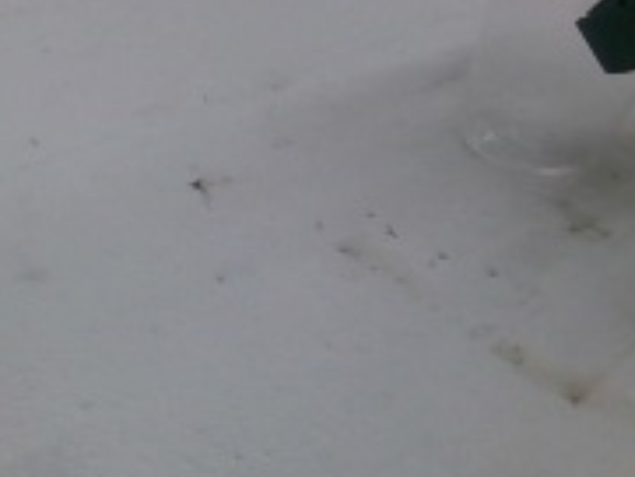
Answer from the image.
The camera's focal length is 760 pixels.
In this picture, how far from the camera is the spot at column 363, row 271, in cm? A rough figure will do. The spot at column 363, row 271 sits about 21 cm away.
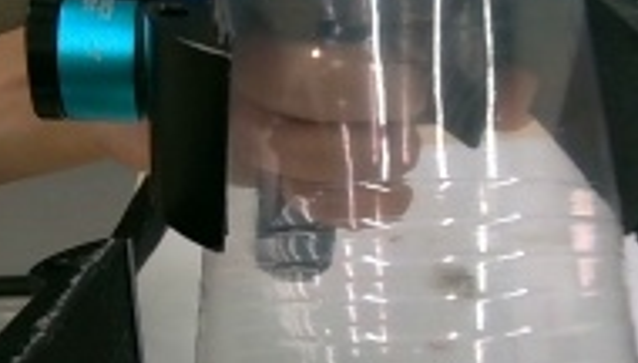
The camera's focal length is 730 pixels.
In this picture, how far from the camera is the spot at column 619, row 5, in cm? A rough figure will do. The spot at column 619, row 5 sits about 10 cm away.
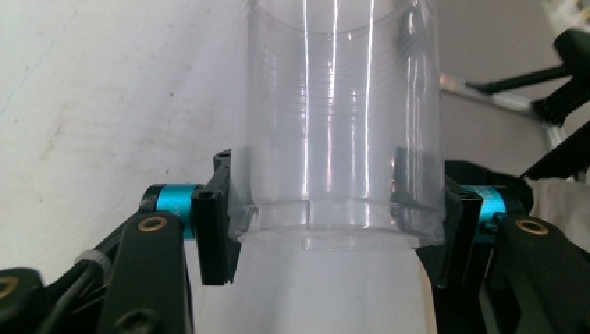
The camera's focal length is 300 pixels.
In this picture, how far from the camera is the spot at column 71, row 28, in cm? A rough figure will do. The spot at column 71, row 28 sits about 25 cm away.
